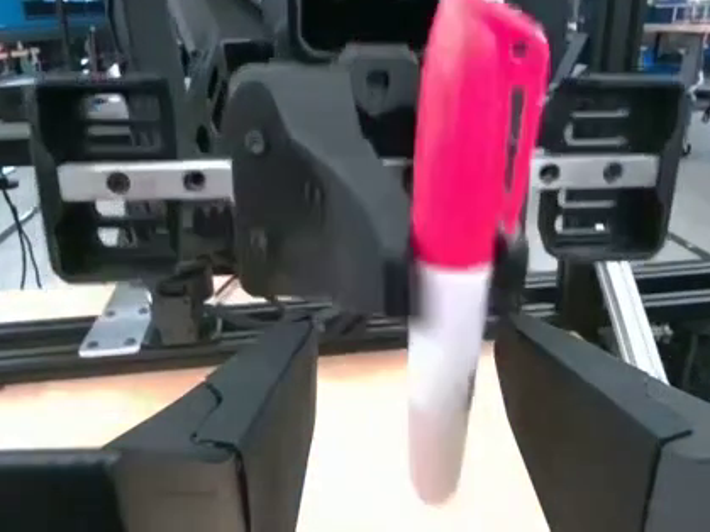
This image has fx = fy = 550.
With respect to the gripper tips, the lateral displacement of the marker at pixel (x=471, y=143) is 5 millimetres right.
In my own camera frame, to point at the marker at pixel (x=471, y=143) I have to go up.
